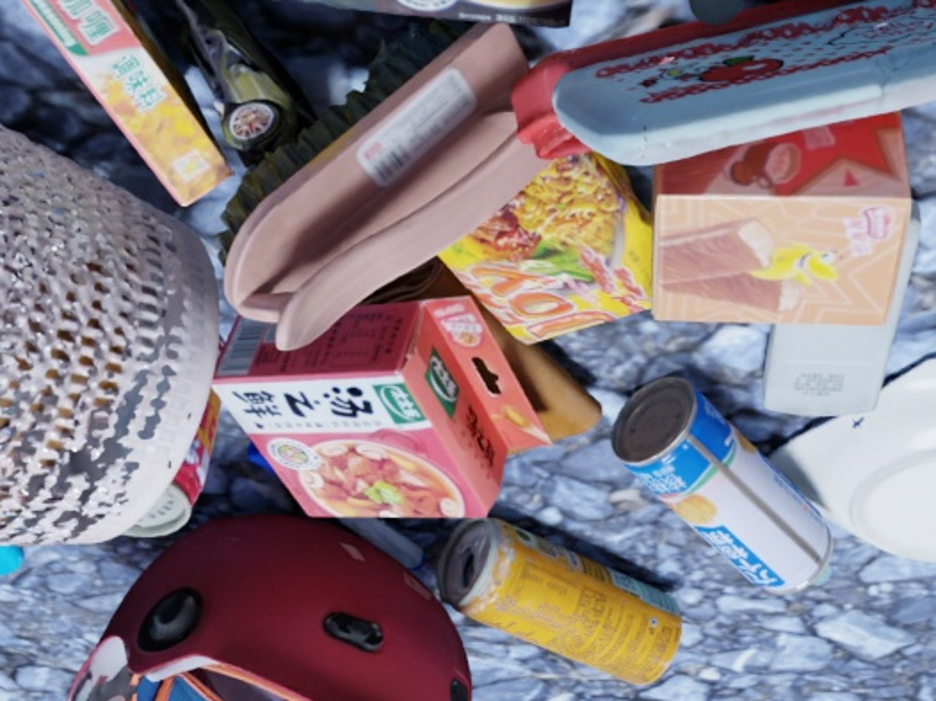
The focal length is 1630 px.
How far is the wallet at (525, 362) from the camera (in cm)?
82.2
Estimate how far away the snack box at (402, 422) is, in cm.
77.7
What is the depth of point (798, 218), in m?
0.61
